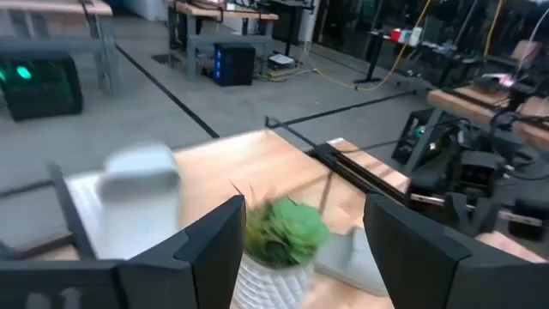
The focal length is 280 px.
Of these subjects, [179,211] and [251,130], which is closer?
[179,211]

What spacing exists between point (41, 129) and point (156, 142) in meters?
0.890

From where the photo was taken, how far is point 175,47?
3603 mm

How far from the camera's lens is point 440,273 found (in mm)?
63

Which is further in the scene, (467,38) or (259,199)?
(467,38)

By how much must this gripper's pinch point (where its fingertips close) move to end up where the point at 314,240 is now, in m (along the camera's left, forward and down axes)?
(-0.041, 0.274, 0.096)

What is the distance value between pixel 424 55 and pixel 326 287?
190.42 inches

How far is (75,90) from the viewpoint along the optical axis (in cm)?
235.9

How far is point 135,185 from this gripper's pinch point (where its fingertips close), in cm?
32.9

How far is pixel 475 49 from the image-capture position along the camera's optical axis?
371.8cm

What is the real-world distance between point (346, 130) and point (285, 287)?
2788 mm

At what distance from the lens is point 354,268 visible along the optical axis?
48.7cm

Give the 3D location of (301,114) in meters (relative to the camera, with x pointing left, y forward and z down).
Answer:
(-0.274, 3.168, -0.484)

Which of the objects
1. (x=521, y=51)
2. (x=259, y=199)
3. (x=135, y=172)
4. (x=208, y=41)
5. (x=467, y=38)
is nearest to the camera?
(x=135, y=172)

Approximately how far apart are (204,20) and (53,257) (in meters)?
3.345

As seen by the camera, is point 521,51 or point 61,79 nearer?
point 61,79

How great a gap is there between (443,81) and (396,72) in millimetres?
783

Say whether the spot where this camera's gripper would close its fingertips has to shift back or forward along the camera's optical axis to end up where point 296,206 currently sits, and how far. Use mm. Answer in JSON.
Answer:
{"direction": "forward", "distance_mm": 320}

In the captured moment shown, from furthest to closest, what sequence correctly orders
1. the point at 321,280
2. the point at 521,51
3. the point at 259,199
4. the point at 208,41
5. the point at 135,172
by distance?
the point at 208,41 > the point at 521,51 > the point at 321,280 > the point at 259,199 > the point at 135,172

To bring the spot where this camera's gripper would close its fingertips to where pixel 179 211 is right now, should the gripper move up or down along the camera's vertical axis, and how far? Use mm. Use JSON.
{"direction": "down", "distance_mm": 58}

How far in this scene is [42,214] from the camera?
60.28 inches

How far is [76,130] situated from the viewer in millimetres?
2241

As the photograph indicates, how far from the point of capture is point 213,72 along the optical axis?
3535mm

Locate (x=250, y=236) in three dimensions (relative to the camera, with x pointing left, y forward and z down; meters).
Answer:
(0.036, 0.382, 0.109)

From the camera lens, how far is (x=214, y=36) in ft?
11.112

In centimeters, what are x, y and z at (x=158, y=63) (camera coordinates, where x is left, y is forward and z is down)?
(165.0, 382.7, -130.3)

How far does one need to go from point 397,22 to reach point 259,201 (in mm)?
5066
